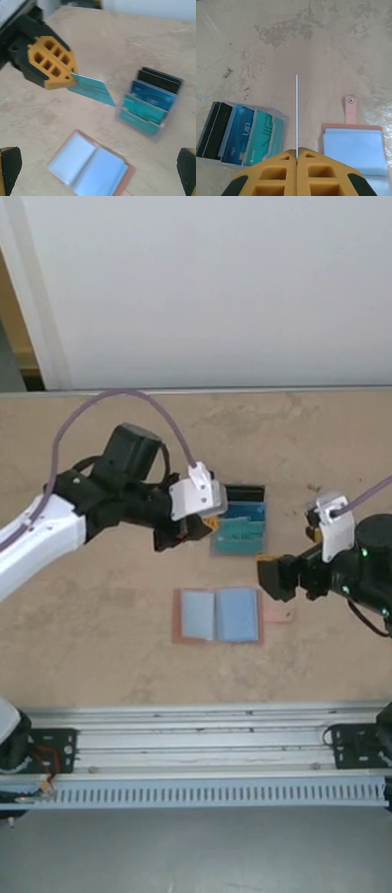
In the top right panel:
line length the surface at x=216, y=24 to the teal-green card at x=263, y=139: 408 millimetres
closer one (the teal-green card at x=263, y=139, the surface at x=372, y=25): the teal-green card at x=263, y=139
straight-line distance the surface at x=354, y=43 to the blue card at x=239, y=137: 328 millimetres
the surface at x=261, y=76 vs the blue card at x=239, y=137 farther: the surface at x=261, y=76
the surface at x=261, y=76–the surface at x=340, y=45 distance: 202 millimetres
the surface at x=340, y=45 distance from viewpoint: 381 millimetres
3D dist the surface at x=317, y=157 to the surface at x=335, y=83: 276 millimetres
